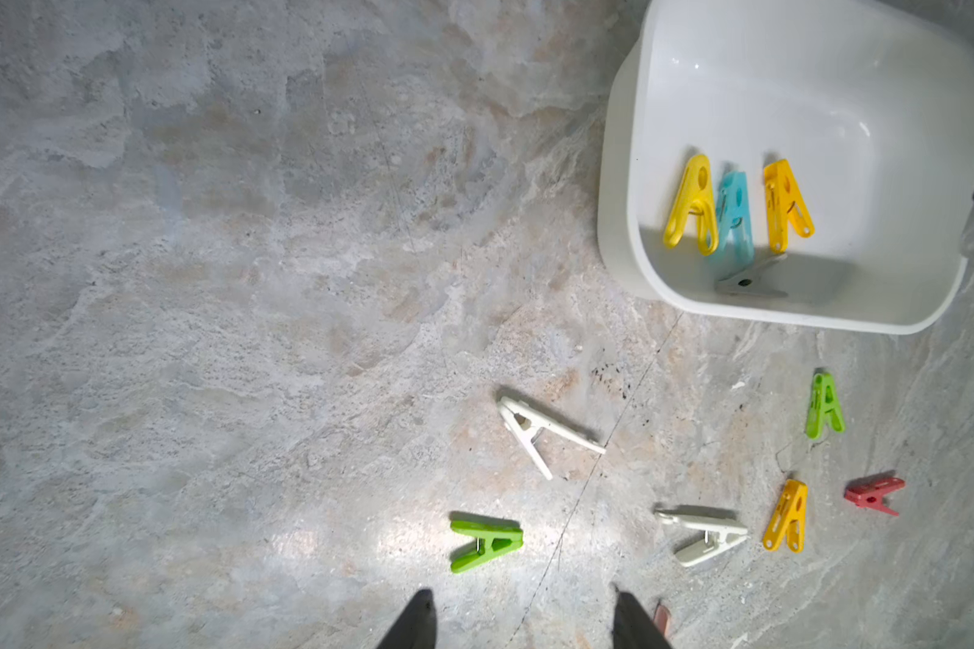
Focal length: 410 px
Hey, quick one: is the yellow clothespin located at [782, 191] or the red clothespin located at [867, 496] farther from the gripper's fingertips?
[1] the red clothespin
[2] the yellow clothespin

1

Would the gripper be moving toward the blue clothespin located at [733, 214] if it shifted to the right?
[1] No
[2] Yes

2

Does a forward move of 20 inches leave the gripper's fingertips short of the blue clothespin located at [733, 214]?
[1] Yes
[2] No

2

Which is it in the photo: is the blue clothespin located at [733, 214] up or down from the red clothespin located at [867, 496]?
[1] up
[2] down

1

